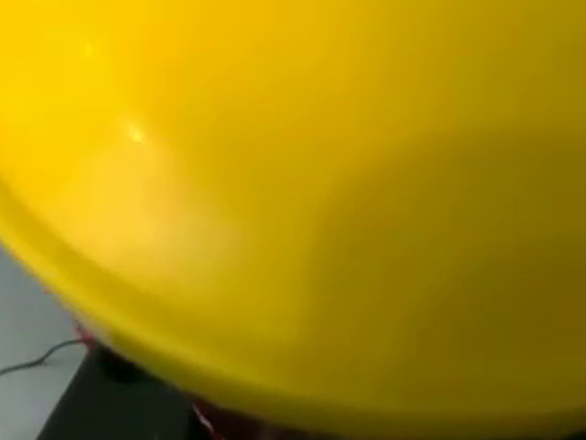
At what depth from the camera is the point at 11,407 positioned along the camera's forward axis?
129.7 cm

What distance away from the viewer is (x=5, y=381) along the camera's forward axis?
1.312 meters

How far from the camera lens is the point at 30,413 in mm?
1293

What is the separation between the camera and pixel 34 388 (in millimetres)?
1311
